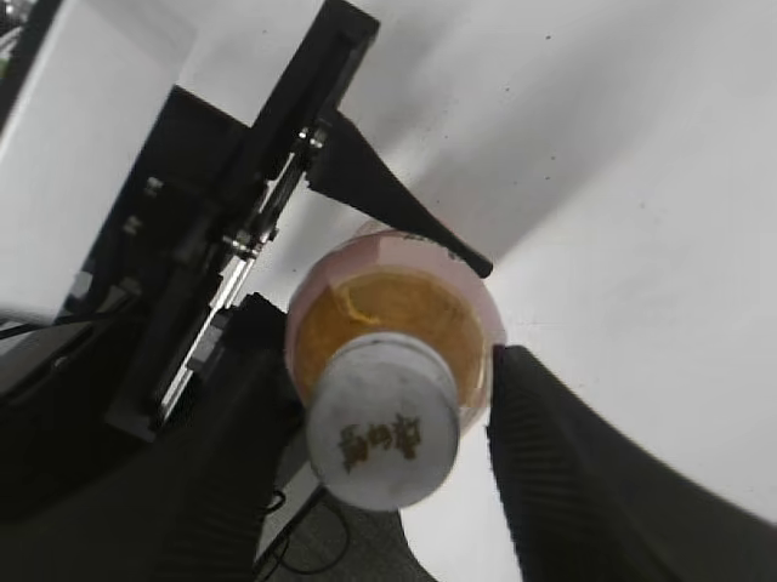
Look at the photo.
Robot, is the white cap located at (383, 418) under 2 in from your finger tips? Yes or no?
Yes.
